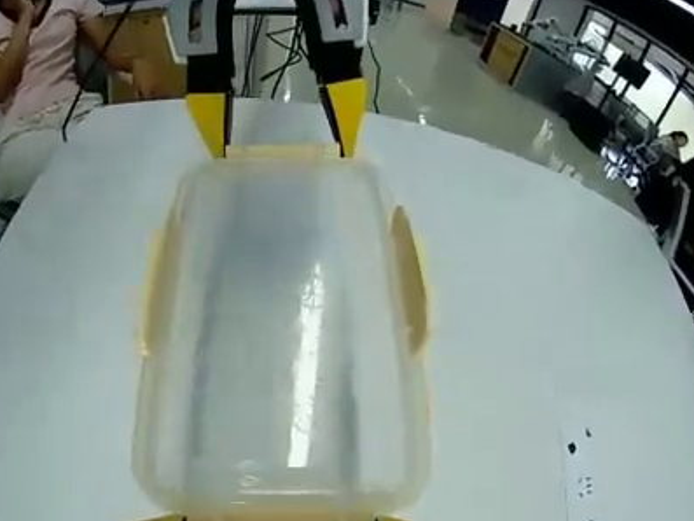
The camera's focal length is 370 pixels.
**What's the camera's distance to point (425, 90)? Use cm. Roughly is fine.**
282 cm.

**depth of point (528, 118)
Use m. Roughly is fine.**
3.26 m.

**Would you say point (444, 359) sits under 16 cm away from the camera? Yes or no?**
No.

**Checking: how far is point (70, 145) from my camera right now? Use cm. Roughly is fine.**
38 cm.

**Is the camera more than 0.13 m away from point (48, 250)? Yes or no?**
Yes.

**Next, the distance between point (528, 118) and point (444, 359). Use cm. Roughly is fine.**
383 cm.

